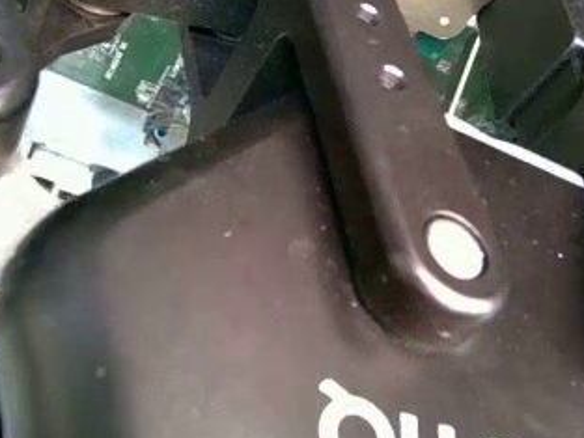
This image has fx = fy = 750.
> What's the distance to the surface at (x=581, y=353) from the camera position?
6.8cm or so.
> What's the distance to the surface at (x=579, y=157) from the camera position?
9.3cm or so.
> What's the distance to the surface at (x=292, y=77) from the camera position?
8.5cm or so.
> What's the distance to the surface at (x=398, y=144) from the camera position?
6.7cm or so.
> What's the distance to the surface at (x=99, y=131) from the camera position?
28.7cm or so.
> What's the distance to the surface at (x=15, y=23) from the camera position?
6.4cm or so.
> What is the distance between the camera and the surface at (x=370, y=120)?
Close to 6.8cm.
